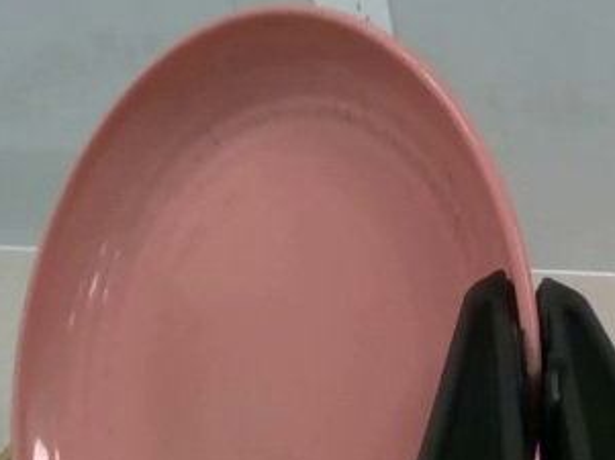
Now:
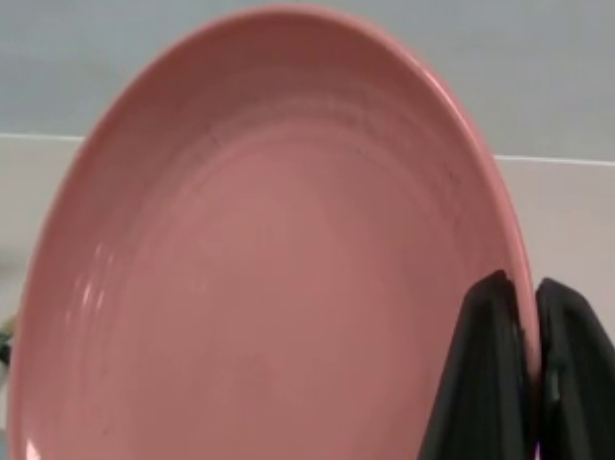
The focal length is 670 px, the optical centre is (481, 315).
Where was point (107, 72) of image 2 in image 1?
hidden
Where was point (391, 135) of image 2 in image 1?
moved
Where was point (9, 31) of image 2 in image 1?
out of view
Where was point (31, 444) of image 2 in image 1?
moved
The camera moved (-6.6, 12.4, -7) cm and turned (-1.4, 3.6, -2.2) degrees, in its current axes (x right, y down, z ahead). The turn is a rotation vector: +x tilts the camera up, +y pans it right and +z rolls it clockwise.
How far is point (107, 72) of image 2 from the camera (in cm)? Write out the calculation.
In image 1: hidden, so can't triangulate
Depth ~ 95.1 cm
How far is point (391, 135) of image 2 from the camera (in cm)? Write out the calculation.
In image 1: it moved, so can't triangulate
Depth ~ 15.6 cm
